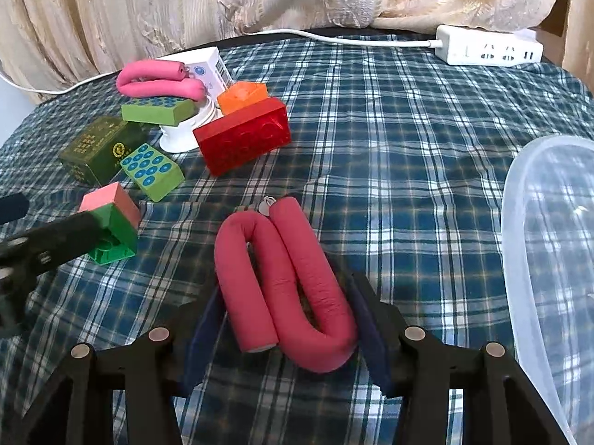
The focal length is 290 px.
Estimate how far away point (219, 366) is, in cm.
11.1
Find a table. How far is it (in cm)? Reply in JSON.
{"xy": [404, 156], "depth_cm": 17.9}
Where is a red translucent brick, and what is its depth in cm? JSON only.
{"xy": [243, 140], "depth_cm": 18.6}
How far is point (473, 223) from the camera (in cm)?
13.6
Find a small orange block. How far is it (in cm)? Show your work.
Position in the image: (241, 94)
Endpoints: (217, 104), (266, 85)
Size in the image = sqrt((266 - 217)^2 + (104 - 85)^2) = 53 px
Real size ≈ 4.4 cm
Distance from the camera = focal length * real size / size in the image = 290 * 4.4 / 53 = 24.1 cm
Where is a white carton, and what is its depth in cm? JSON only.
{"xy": [207, 69], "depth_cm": 21.2}
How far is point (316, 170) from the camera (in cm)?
18.2
